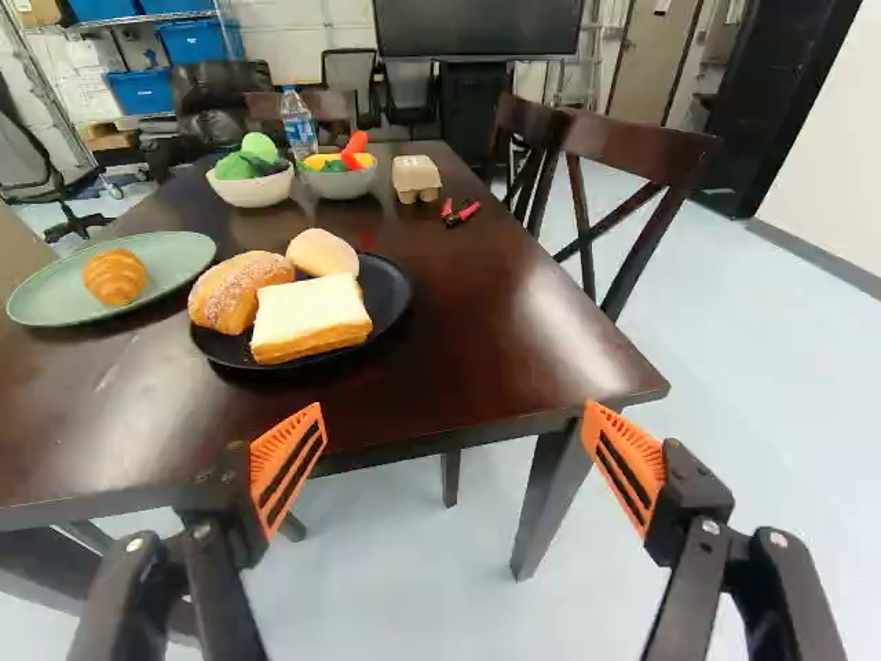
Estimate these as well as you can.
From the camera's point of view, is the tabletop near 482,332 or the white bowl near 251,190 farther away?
The white bowl.

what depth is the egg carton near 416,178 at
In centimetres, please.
Approx. 67.8 cm.

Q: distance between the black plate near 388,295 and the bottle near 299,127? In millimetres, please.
Approx. 598 mm.

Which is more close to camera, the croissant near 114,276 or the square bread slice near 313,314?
The square bread slice.

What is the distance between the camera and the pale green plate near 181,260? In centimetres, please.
Approx. 50.5 cm.

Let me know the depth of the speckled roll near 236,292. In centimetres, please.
Approx. 36.5 cm.

